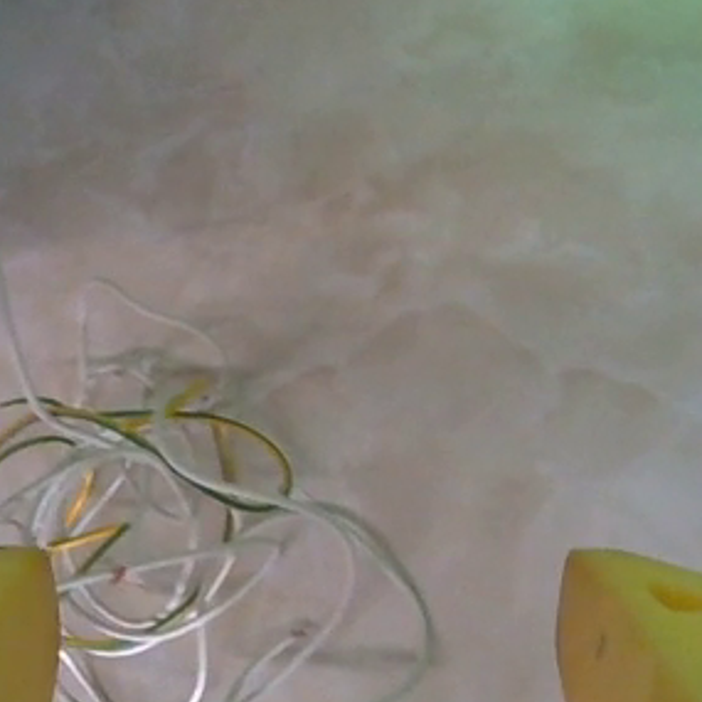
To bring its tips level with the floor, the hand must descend 10 cm.
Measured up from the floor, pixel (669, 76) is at 0 cm.
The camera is 19 cm above the floor.
